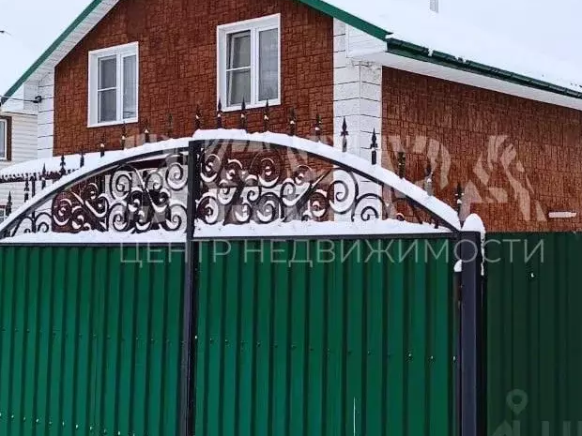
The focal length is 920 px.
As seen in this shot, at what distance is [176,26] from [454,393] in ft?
30.4

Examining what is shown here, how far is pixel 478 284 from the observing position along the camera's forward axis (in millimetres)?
4596

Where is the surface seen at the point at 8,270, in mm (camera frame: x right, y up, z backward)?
(-2175, -404, -7192)

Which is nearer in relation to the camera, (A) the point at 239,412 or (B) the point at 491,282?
(B) the point at 491,282

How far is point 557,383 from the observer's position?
15.0 ft

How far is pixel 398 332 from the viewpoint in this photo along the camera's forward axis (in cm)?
491

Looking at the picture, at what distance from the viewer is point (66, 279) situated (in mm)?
6766

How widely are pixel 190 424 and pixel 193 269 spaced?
38.2 inches

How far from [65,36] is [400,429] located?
10601 mm

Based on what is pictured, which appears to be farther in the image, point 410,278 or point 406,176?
point 406,176

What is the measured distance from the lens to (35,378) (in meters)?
6.90

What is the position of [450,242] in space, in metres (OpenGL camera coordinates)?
(0.83, -0.13, -4.76)

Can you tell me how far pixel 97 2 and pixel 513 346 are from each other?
10403 mm

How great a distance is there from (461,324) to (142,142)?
28.7 feet

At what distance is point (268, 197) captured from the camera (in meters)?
5.62

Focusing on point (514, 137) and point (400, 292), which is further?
point (514, 137)

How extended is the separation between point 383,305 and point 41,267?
3.08m

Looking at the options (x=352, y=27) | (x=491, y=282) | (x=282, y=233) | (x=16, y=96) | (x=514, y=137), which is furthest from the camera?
(x=16, y=96)

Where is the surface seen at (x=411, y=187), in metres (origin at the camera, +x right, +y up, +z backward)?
(0.65, 0.17, -4.88)

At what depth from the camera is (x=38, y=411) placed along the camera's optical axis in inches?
270

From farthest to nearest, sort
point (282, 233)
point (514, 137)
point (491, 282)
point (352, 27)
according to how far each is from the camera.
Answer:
point (514, 137) > point (352, 27) > point (282, 233) > point (491, 282)

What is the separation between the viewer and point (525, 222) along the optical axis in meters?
13.5

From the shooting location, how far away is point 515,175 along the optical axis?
13.2m
